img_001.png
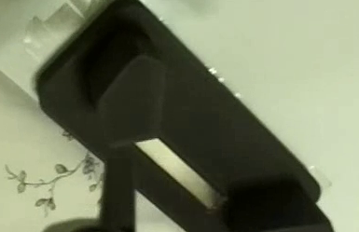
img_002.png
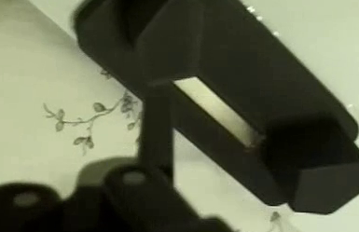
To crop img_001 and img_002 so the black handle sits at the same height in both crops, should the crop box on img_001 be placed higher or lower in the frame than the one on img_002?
lower

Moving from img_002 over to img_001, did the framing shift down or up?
up

